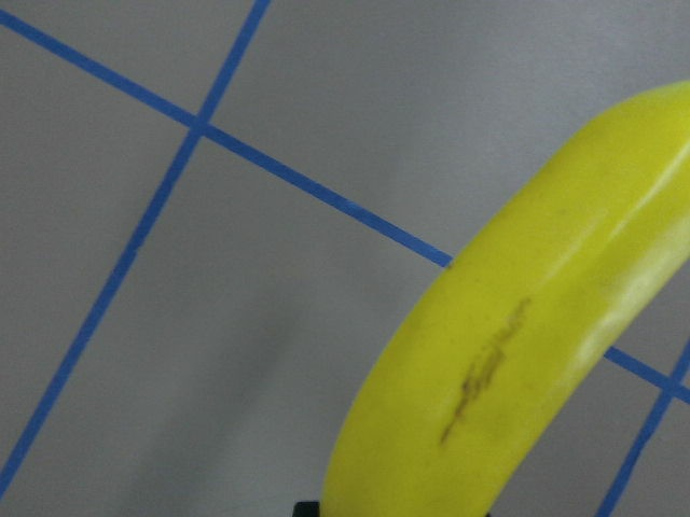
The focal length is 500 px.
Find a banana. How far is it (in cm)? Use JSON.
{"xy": [528, 307], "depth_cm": 10.1}
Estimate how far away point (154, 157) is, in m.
0.36
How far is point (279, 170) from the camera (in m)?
0.36
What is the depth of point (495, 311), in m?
0.10
